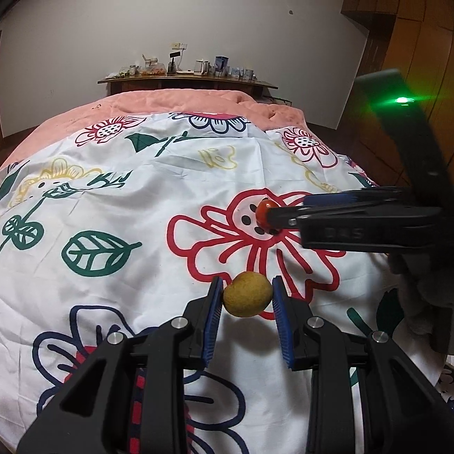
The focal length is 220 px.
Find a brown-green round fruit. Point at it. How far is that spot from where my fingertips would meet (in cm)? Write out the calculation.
Where the fingertips would meet: pixel (245, 285), depth ≈ 13.1 cm
Brown-green round fruit: pixel (248, 293), depth ≈ 10.9 cm
Ahead = object depth - fingertip depth = 10.9 - 13.1 = -2.2 cm
Right of the fingertips ≈ 0.2 cm
Down from the fingertips ≈ -0.1 cm
Straight-line distance = sqrt(ahead^2 + right^2 + down^2) = sqrt((-2.2)^2 + 0.2^2 + (-0.1)^2) = 2.2 cm
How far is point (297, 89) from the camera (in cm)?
253.3
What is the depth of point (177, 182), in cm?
24.1
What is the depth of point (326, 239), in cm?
11.3
